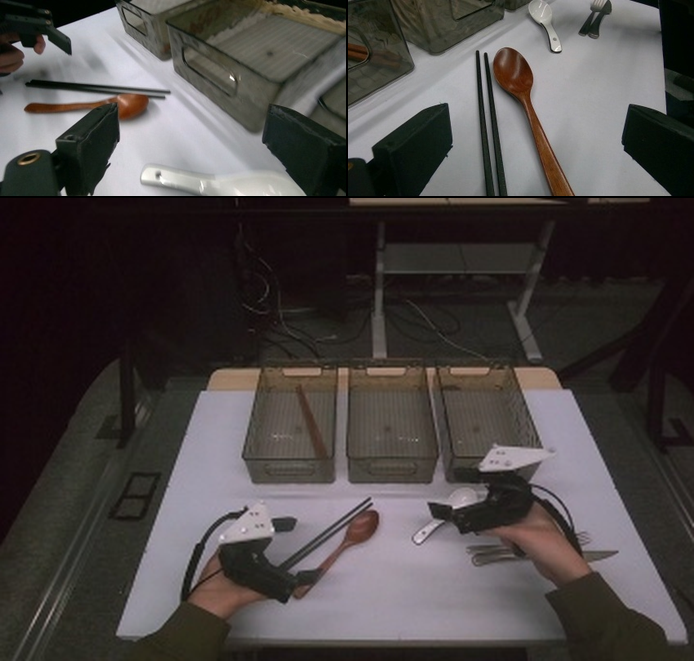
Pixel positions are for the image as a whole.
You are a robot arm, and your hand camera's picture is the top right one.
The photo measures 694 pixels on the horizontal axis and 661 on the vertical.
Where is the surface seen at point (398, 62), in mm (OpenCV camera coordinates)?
(-118, -34, 170)

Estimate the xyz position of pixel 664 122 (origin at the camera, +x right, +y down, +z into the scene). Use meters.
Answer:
(0.054, 0.009, 0.065)

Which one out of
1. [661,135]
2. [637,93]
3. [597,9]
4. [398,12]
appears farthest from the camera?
[597,9]

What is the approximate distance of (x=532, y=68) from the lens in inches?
8.63

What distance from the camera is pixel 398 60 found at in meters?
0.17

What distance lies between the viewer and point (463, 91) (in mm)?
178

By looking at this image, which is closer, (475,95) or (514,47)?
(475,95)

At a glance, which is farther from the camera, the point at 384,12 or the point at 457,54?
the point at 457,54

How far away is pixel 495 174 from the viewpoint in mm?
129

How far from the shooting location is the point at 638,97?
0.685 feet

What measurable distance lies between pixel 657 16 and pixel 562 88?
0.40 metres

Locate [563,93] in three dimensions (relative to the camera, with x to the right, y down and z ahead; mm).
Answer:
(48, -5, 196)

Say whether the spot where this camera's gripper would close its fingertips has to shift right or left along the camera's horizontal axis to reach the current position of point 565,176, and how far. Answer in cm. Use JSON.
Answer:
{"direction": "right", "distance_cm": 2.3}

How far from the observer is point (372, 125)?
5.59 inches

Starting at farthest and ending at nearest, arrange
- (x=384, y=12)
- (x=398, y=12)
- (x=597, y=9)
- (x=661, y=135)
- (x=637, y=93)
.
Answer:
(x=597, y=9) > (x=637, y=93) > (x=398, y=12) > (x=384, y=12) > (x=661, y=135)

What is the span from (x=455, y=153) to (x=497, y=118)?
0.151ft

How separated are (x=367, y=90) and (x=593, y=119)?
212mm

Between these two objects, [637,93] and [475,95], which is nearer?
[475,95]

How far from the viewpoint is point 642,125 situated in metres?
0.07

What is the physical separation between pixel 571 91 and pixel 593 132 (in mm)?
53

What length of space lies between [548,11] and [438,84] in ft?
0.76

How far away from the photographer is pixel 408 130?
61 millimetres

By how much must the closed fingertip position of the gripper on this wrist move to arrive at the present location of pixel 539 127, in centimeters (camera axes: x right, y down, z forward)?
(0.6, 1.8, 3.8)

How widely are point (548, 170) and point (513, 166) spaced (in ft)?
0.09

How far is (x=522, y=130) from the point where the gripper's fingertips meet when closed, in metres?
0.05

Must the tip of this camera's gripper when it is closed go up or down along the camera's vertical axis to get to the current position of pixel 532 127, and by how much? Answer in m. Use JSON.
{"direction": "down", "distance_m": 0.019}

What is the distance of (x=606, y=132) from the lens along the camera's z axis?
0.17 m
